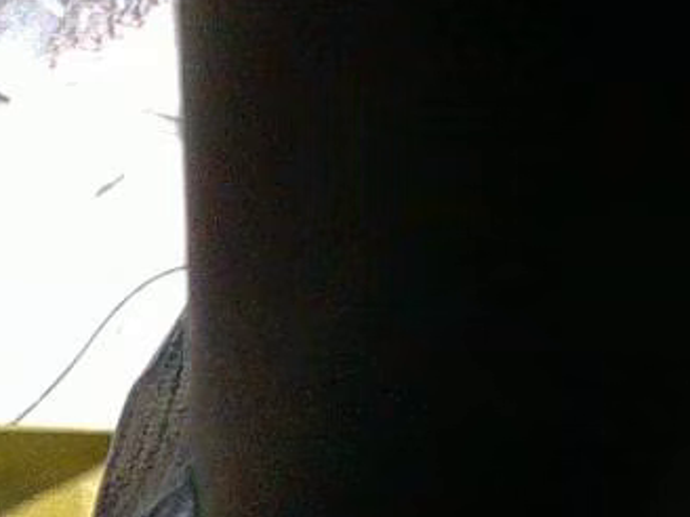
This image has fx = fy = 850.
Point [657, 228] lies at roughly 7.1 cm from the camera.
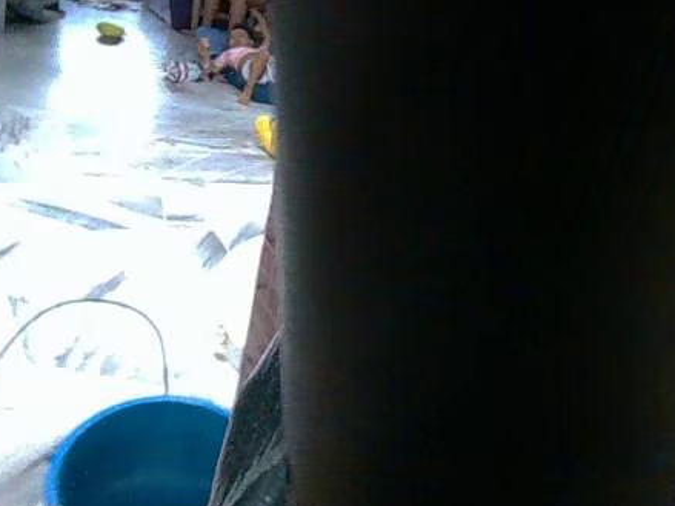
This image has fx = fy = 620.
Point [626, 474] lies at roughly 7.5 cm from the camera.
